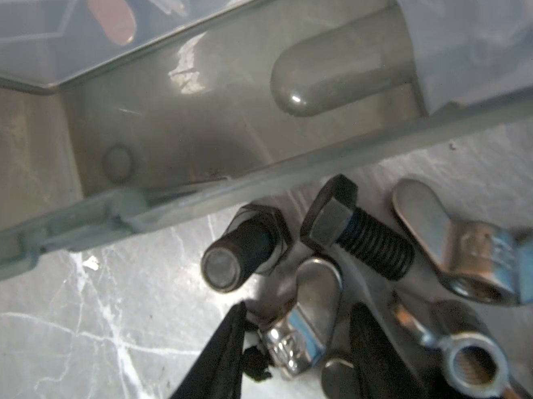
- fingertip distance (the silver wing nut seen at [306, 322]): 0.9 centimeters.
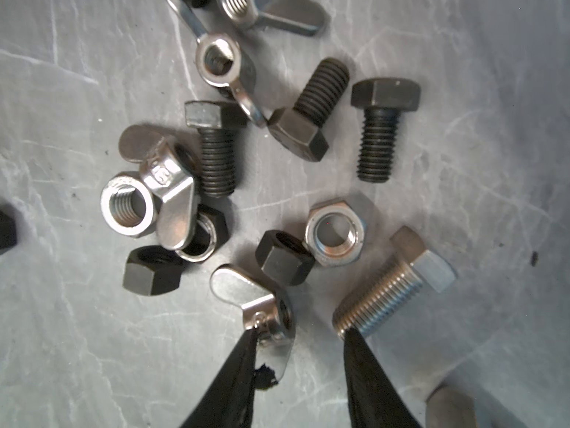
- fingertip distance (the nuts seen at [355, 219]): 4.9 centimeters.
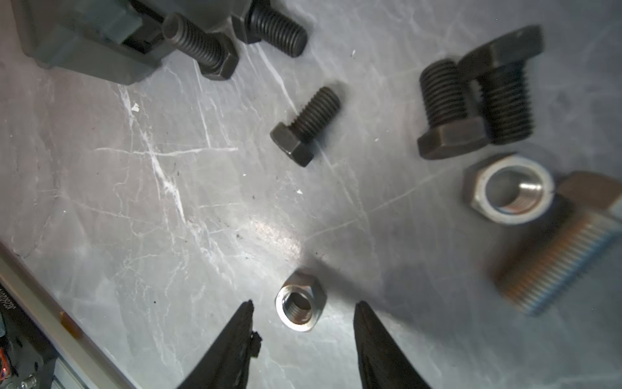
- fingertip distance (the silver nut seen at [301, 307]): 2.7 centimeters.
